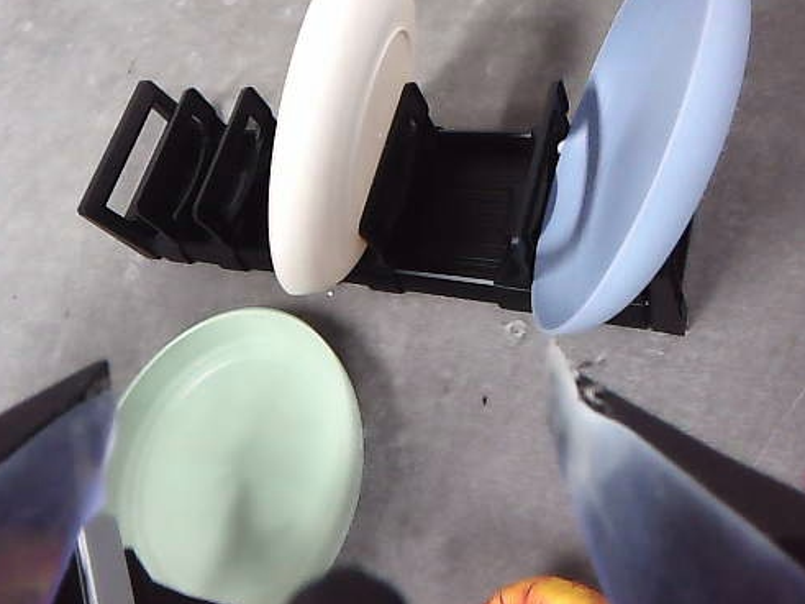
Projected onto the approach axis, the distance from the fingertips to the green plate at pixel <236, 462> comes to 27.2 centimeters.
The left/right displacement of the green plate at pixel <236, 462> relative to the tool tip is 6.2 centimeters to the left.
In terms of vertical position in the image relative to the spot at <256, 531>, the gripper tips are further up.
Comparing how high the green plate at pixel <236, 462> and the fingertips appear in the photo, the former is lower.
